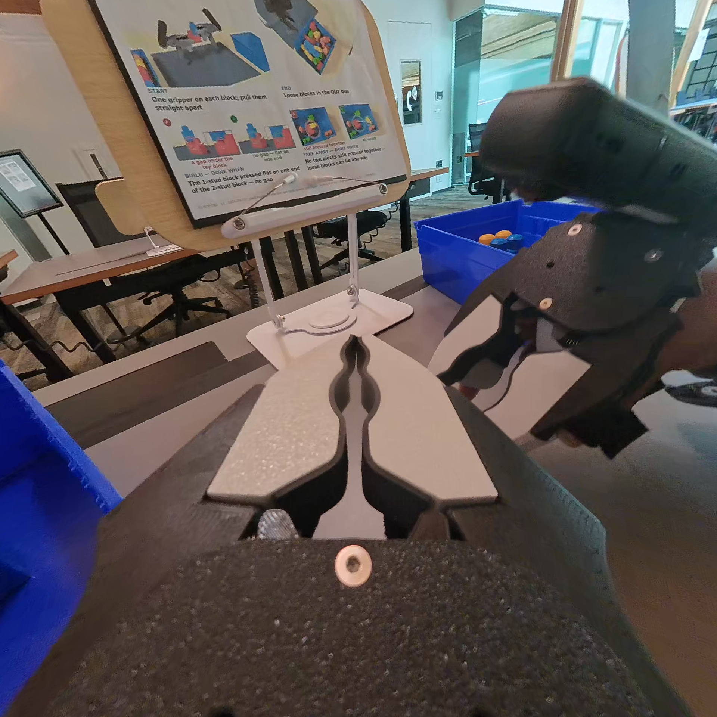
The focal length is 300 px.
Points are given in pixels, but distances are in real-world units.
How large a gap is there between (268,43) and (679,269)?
421 millimetres

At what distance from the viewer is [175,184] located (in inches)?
11.39

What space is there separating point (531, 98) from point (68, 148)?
285.95 inches

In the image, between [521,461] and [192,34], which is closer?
[521,461]

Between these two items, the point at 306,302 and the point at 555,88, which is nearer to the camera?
the point at 555,88

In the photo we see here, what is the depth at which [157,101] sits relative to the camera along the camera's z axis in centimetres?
27.7

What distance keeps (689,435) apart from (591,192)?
242 mm

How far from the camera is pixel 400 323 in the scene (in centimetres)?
43.6

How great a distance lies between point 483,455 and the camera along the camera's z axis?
2.88 inches

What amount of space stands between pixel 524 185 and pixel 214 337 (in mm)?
476

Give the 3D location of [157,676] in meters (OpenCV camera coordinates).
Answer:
(-0.025, 0.040, 0.038)

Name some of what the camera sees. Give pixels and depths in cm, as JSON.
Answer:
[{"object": "instruction sheet", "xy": [252, 116], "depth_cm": 31.8}, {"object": "blue bin", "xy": [458, 256], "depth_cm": 41.2}]

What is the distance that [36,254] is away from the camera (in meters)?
4.068

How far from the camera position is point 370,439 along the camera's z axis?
76 millimetres

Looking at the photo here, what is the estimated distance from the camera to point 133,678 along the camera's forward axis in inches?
1.49

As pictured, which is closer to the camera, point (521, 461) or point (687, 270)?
point (521, 461)

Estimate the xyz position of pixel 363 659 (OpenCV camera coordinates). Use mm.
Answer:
(1, 40, 40)

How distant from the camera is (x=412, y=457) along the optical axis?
72mm
